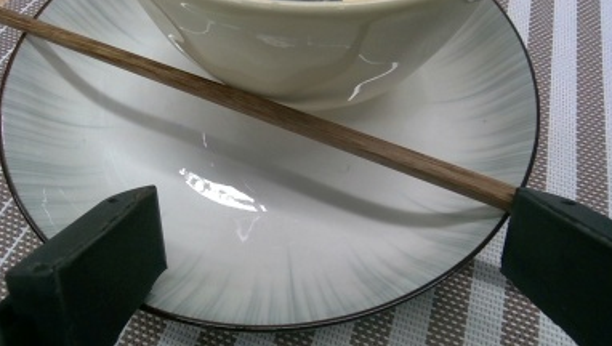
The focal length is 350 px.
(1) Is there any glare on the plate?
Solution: Yes, a bright white reflection
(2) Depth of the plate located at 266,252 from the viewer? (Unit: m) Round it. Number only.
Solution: 0.11
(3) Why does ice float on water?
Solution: Ice floats because it is less dense than liquid water.
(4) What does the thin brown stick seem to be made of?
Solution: Wood
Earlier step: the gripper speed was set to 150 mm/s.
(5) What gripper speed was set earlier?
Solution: 150 mm/s
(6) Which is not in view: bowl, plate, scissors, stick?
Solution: Scissors
